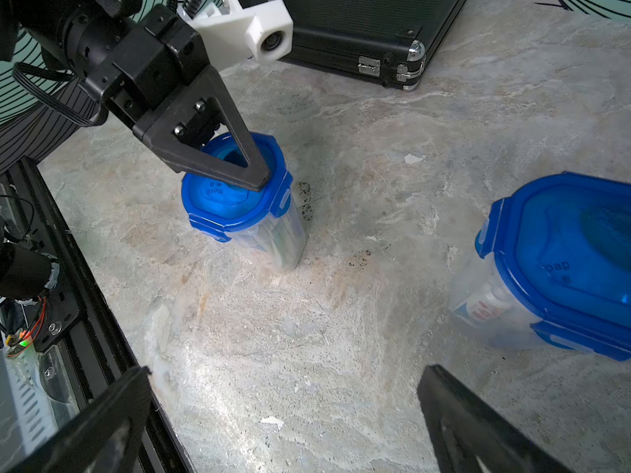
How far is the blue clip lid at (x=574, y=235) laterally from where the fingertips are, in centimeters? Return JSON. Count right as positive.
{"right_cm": 15.8}
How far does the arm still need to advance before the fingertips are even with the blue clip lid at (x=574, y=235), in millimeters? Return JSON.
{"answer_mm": 69}
